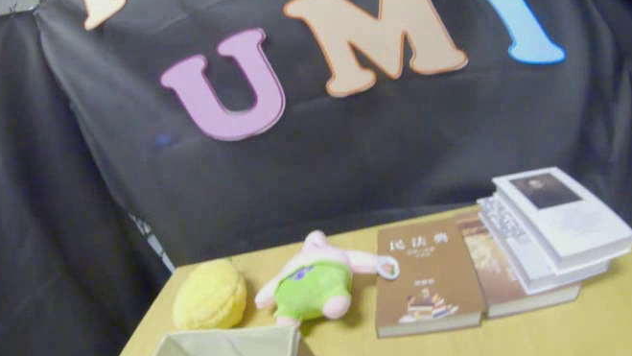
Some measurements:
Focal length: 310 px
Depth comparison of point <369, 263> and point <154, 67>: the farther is point <154, 67>.
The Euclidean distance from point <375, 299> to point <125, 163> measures 828 millimeters.
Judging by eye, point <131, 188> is 866 millimeters from the camera.
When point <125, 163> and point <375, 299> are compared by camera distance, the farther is point <125, 163>.
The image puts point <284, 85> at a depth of 762 millimeters.
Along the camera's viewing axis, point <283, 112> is 785 millimeters out.
